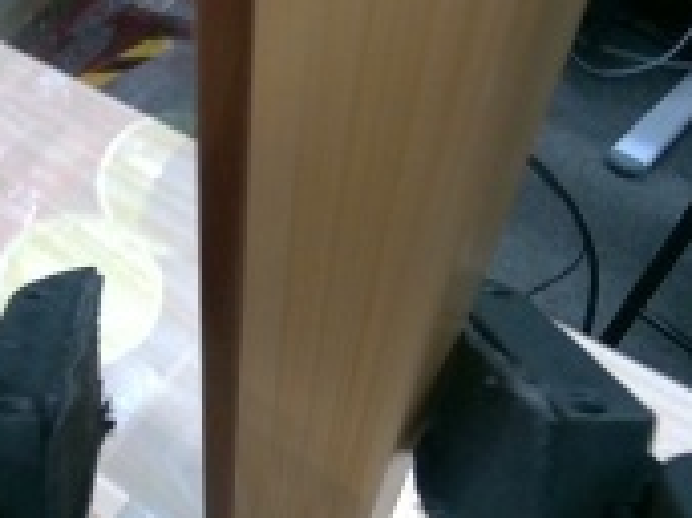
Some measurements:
Give the 3D distance separating the surface at (394, 163) and the surface at (422, 313).
1.5 centimeters
Say the depth of the surface at (394, 163).
6.3 centimeters
Find the distance between the surface at (390, 269) and the surface at (467, 439).
2.4 centimeters
Taking depth into account, what's the distance between the surface at (244, 394) and the surface at (641, 435)?
3.6 centimeters
Checking: how far is the surface at (467, 439) from my camera right now?
8.6 centimeters
Could you check if the surface at (422, 313) is closer to the camera than 20 centimeters? (yes/no)
yes
